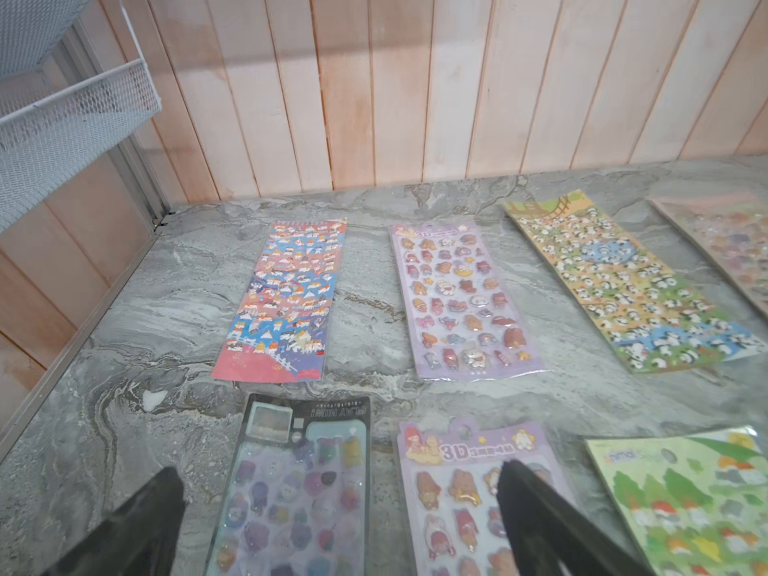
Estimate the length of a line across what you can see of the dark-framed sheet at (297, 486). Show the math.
Physical size ≈ 9.3 cm
Edges: (227, 484), (370, 489)
Apparent size = √((370 - 227)² + (489 - 484)²) = 143 px
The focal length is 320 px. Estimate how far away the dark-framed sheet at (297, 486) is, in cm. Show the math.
Distance = focal length × physical size / apparent size = 320 × 9.3 / 143 = 20.8 cm
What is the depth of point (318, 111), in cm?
42.0
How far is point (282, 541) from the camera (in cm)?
18.7
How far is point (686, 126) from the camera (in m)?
0.420
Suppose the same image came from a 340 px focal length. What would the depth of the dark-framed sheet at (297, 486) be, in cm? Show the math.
Distance = focal length × physical size / apparent size = 340 × 9.3 / 143 = 22.1 cm
